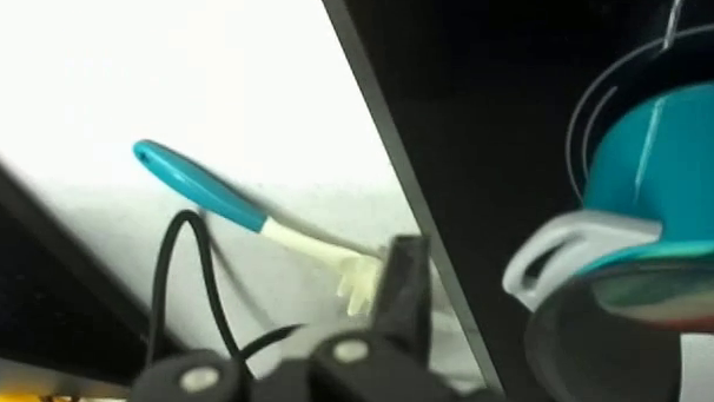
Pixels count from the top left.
depth diff the spot at pixel (229, 215) - the grey strap handle at (708, 389): 186 millimeters.
depth of the spot at pixel (57, 118): 451 millimeters.
the spot at pixel (364, 250) z-depth: 441 millimeters.
range to the spot at pixel (547, 329): 267 millimeters.
the spot at pixel (368, 15) distance from lens: 319 millimeters.
